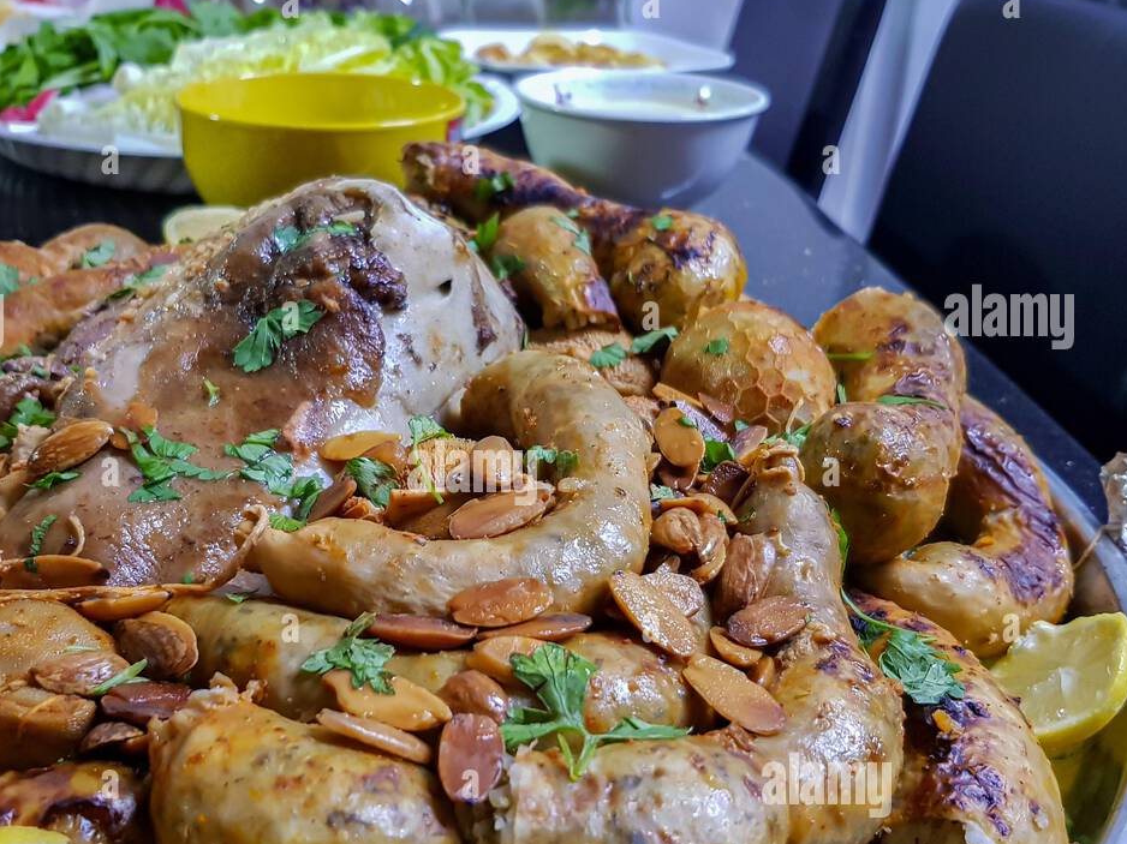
Relative to the camera, is the white salad plate at pixel x=123, y=149 farther off than the browned sausage casing at pixel x=888, y=431?
yes
Relative to the camera, is the yellow ceramic bowl at pixel x=304, y=130 farther off than the spot at pixel x=536, y=311?
yes
Relative to the camera, is the spot at pixel x=9, y=666 farther off than the spot at pixel x=331, y=250?
no
From where this photo was taken, how far away is the spot at pixel x=58, y=711?
About 40.7 cm.
Can you estimate how far the spot at pixel x=536, y=311 is from the spot at pixel x=9, y=666?
Estimated: 22.7 cm.
Tell me how far it is between the browned sausage casing at pixel x=888, y=431 and the yellow ceramic bowl at pixel x=304, y=130.
They're about 32.6 cm apart.
what's the real distance the spot at pixel x=331, y=250 to the white salad plate at pixel x=123, y=149
35.8 cm or so.
